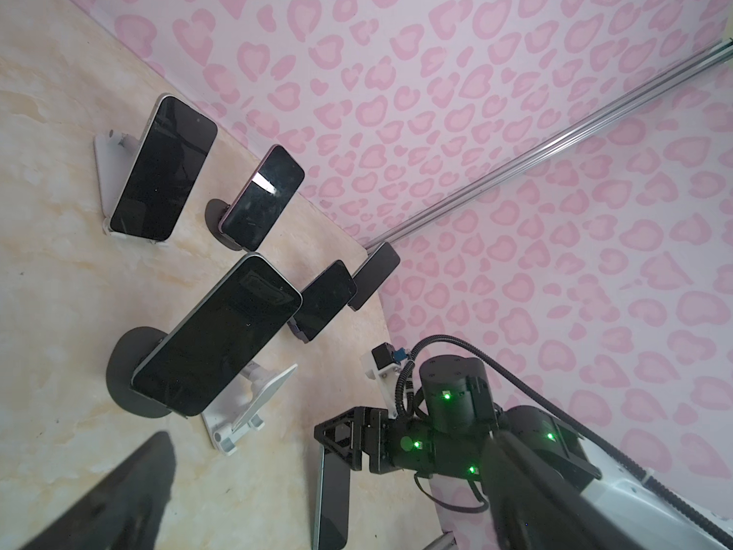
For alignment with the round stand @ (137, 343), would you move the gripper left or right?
Left
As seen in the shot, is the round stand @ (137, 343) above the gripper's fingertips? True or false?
True
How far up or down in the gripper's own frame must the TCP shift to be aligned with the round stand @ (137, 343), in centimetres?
12.9 centimetres down
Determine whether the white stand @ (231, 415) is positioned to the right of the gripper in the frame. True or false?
False
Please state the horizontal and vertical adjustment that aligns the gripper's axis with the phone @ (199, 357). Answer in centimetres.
10.9 centimetres left, then 10.8 centimetres down
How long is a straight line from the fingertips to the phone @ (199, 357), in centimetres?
22.2 centimetres
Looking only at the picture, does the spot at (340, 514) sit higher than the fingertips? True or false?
False
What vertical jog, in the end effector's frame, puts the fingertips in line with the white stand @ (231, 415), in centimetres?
23.0 centimetres down
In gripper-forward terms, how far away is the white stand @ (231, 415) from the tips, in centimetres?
20.7 centimetres
